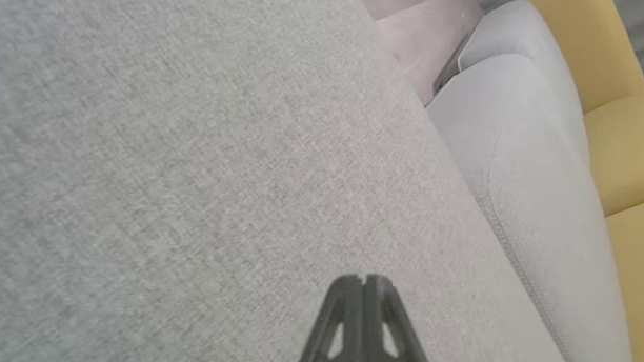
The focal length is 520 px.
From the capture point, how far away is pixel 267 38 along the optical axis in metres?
0.23

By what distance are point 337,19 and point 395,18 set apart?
1.52 metres

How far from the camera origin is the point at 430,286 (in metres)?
0.25

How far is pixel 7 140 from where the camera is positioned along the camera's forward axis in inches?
4.91

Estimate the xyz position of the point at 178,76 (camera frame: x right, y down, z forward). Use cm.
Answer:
(-4.6, -3.3, 17.6)

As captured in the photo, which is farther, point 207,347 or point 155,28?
point 155,28

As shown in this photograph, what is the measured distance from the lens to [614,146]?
6.467 feet

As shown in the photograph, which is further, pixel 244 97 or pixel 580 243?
pixel 580 243

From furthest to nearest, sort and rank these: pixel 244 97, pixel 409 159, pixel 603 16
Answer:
pixel 603 16, pixel 409 159, pixel 244 97

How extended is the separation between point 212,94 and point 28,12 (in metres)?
0.06

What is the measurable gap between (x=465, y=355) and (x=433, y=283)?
1.55 inches

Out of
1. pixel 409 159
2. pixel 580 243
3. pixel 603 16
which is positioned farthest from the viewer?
pixel 603 16

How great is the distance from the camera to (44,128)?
0.13 metres

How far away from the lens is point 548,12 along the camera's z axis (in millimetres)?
2614

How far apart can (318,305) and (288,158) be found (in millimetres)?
59

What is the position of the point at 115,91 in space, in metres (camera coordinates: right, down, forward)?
(-0.058, -0.025, 0.154)

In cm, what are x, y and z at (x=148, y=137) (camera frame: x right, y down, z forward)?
(-4.9, -1.2, 15.5)

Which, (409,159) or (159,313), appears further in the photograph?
(409,159)

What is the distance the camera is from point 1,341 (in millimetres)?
105

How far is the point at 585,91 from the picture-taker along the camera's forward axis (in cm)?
257.1

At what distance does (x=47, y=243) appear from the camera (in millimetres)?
121

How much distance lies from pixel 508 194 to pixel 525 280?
110 millimetres

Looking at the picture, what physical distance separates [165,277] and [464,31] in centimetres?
272.8
